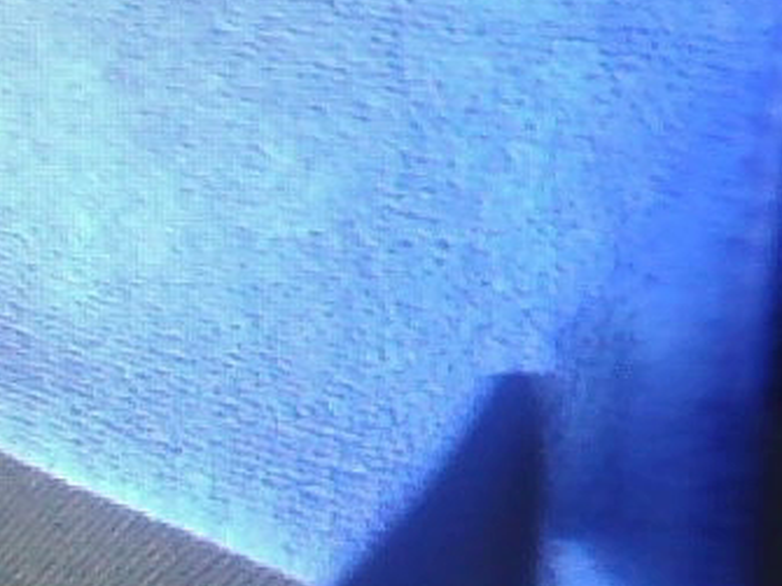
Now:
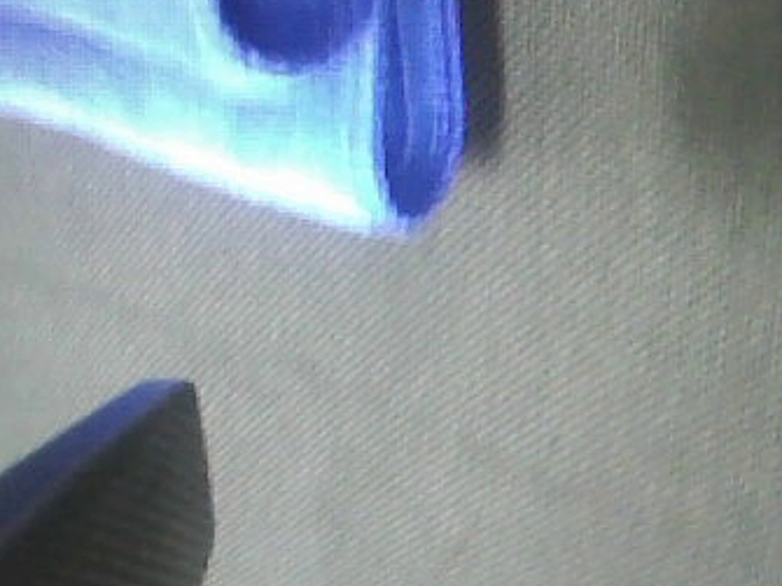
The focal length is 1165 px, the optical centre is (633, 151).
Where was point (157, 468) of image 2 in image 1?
on the gripper
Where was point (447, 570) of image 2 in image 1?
out of view
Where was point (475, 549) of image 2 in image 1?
out of view
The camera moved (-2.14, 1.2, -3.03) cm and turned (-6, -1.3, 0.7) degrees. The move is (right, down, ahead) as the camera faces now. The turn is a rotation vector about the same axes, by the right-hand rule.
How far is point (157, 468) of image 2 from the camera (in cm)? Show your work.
Same point in image 1: it moves with the camera, so can't triangulate
Depth ≈ 10.8 cm
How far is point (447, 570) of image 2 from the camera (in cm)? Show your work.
Same point in image 1: out of view, so can't triangulate
Depth ≈ 23.7 cm
